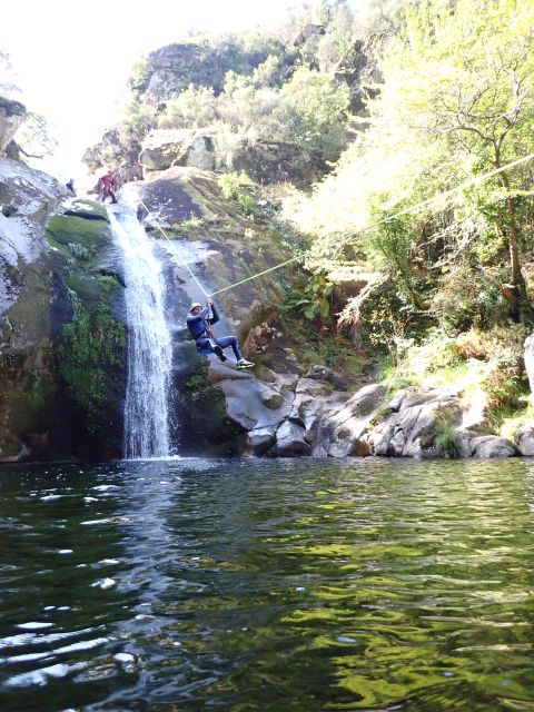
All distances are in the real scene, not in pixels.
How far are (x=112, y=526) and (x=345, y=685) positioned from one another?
3.73m

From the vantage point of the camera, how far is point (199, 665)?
2285 millimetres

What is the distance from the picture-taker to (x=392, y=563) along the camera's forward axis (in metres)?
3.67

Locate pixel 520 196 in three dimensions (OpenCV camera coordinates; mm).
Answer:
(6890, -4346, 14688)

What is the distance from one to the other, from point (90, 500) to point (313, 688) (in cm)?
573

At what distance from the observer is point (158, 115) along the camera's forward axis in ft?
131

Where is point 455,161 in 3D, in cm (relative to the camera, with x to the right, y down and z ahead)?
(506, -521, 1449)

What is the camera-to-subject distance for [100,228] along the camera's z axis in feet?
68.9

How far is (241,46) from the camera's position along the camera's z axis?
48250mm

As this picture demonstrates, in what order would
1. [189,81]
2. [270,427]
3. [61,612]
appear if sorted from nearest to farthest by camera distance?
[61,612]
[270,427]
[189,81]

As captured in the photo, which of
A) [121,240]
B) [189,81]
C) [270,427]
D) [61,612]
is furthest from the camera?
[189,81]

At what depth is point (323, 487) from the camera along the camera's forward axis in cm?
772

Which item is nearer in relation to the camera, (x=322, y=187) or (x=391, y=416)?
(x=391, y=416)

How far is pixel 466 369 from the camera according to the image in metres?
13.8

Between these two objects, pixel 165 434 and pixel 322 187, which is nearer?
pixel 165 434

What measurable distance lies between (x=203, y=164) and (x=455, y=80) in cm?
2122

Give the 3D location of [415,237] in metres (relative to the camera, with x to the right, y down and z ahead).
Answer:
(4.93, -3.94, 17.92)

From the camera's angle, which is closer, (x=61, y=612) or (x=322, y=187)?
(x=61, y=612)

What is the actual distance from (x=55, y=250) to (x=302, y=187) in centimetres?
1888

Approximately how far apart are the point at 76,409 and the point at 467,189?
493 inches

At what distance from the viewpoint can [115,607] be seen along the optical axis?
305 cm

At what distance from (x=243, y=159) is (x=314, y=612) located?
32.7 m

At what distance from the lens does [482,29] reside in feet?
42.4
